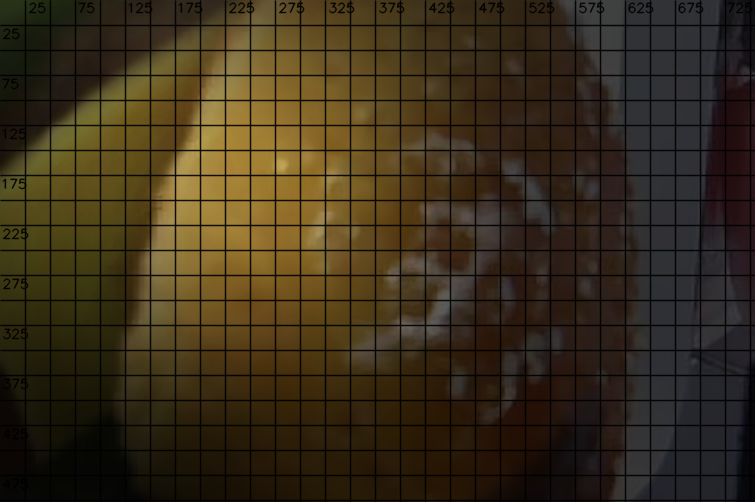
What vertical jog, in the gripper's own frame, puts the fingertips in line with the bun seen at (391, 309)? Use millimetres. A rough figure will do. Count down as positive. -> -32
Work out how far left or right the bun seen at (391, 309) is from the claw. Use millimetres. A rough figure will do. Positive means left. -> +8
